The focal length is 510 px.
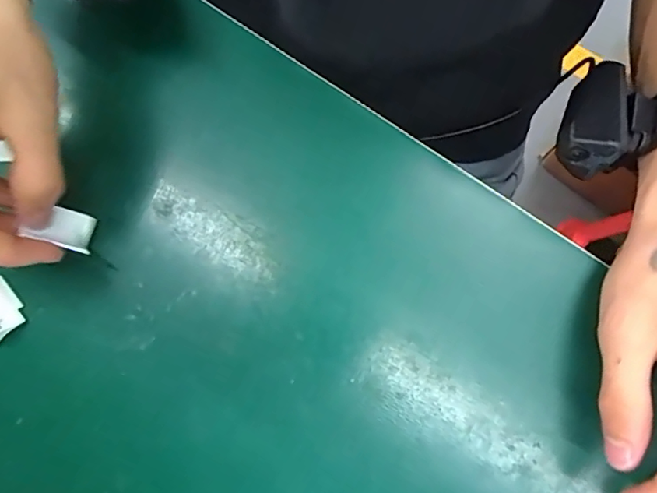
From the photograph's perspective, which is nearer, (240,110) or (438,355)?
(438,355)

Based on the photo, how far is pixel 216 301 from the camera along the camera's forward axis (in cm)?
29.0

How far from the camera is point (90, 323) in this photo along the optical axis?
0.293 m

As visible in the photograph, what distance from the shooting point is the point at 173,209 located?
29.9 centimetres

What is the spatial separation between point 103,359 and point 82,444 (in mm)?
45

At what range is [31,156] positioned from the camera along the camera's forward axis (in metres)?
0.247

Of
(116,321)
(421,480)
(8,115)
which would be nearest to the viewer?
(8,115)

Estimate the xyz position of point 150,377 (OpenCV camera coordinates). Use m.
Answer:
(-0.097, 0.071, 0.281)

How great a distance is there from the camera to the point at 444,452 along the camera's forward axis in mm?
266

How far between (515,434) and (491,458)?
17 mm

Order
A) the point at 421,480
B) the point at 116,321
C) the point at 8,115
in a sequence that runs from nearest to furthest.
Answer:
the point at 8,115 < the point at 421,480 < the point at 116,321

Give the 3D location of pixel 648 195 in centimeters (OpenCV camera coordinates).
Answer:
(16.3, -2.6, 25.8)

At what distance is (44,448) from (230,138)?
20.1 cm

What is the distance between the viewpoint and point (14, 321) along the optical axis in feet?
0.937

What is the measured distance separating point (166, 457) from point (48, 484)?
0.063 m

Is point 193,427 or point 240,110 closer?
point 193,427

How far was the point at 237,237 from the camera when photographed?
29.7 cm

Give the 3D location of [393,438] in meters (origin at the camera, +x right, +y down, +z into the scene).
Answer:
(0.034, 0.101, 0.268)

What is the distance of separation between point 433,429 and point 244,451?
0.102 m

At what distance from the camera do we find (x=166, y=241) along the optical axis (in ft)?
0.973

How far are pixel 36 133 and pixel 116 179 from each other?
2.83 inches

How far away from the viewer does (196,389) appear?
28.2cm

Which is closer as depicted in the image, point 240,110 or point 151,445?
point 151,445
